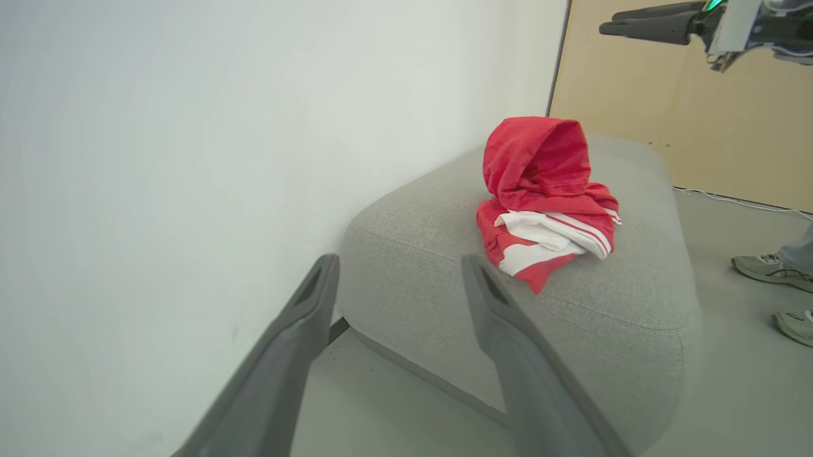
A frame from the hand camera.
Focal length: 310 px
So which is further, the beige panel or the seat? the beige panel
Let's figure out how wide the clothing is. about 16 cm
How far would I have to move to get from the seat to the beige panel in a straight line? about 166 cm
